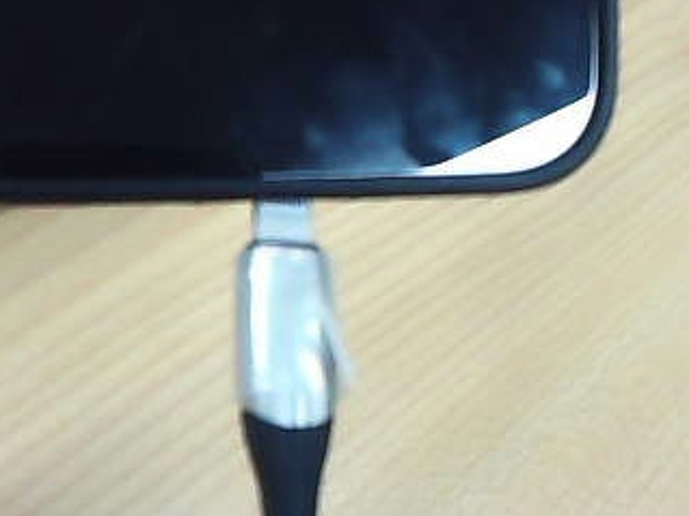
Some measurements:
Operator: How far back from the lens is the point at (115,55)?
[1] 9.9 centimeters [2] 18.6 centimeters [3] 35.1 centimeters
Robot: 1
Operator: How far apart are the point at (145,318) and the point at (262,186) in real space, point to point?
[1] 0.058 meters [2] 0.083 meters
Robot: 2
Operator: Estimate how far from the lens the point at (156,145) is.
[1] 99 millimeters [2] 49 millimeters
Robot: 1
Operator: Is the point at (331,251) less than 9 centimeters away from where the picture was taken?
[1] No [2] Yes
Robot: 1
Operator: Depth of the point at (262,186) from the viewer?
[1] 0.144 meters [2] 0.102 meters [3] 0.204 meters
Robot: 2
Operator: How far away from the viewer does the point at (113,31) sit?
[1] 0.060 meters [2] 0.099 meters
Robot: 2
